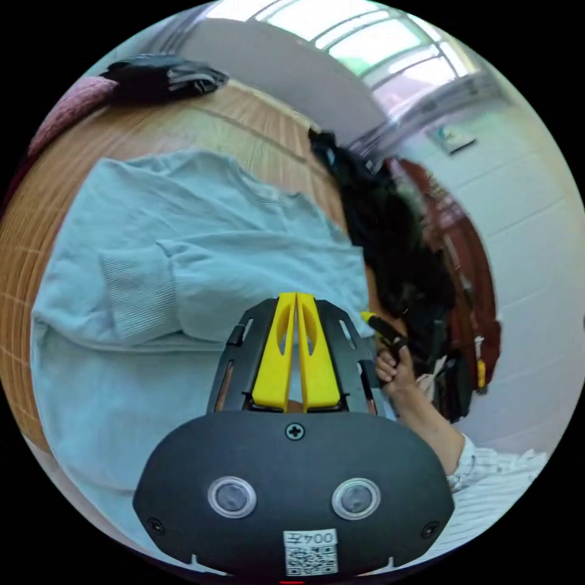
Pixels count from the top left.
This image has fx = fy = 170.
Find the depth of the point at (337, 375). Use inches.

I'd say 2.8 inches.

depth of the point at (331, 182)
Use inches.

Depth: 29.5 inches.

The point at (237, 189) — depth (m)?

Somewhere near 0.345 meters.

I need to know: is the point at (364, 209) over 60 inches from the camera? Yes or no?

no

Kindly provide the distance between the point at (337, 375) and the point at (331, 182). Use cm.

Just about 94.1 centimeters.

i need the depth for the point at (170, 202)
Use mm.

About 234 millimeters.

